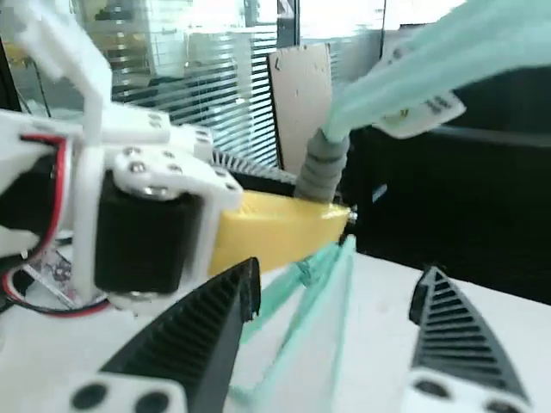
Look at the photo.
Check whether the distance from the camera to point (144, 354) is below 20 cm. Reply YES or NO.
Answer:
YES
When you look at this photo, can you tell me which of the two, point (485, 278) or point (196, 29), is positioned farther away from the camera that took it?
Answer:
point (196, 29)
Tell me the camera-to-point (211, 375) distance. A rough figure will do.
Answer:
9 cm
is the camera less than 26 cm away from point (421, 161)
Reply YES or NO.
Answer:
NO
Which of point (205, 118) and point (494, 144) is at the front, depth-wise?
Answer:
point (494, 144)
